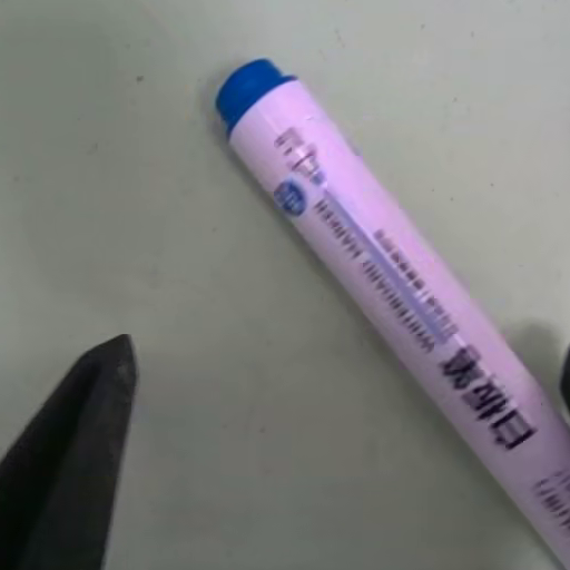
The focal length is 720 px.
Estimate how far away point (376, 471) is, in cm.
13.6
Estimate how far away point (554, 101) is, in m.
0.135
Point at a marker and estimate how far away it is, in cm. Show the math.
Position in the image: (298, 157)
Edges: (433, 400), (505, 343)
Apparent size = sqrt((505 - 433)^2 + (400 - 343)^2) = 92 px
Physical size ≈ 1.6 cm
Distance from the camera = focal length * physical size / apparent size = 720 * 1.6 / 92 = 12.5 cm
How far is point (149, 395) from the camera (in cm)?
13.7
